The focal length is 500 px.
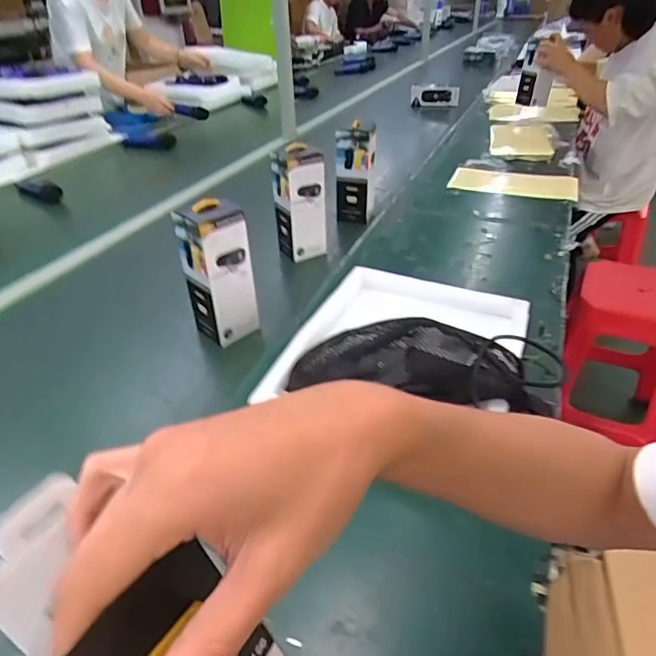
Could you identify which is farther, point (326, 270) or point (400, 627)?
point (326, 270)

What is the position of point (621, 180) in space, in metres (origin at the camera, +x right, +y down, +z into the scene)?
(1.038, -0.522, 1.777)

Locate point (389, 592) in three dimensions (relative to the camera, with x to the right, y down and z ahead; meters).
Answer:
(0.056, 0.238, 0.454)

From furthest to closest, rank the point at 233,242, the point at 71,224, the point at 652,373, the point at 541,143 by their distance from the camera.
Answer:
the point at 541,143 → the point at 652,373 → the point at 71,224 → the point at 233,242

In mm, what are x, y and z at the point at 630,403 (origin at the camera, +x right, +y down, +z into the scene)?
(1034, 259, 1719)

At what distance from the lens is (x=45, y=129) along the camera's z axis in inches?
64.43

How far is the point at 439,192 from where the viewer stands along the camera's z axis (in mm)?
1293

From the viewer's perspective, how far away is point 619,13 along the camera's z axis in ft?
5.95

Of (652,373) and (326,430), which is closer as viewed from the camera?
(326,430)

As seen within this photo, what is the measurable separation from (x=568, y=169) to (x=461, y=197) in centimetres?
46.8

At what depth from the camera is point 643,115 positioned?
164.3 cm

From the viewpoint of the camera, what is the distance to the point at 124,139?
1.84 metres

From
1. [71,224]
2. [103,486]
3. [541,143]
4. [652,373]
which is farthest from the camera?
[541,143]

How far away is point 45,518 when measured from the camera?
0.23m

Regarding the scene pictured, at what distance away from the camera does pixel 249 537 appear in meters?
0.18

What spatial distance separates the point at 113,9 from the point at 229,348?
2363 millimetres

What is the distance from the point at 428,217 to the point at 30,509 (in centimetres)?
104.2

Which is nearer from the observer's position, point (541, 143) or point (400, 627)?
point (400, 627)

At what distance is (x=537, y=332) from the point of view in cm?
78.7

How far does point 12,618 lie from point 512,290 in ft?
2.77

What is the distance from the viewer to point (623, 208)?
72.97 inches

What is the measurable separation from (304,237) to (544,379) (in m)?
0.51

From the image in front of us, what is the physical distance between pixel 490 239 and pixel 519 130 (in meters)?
1.08
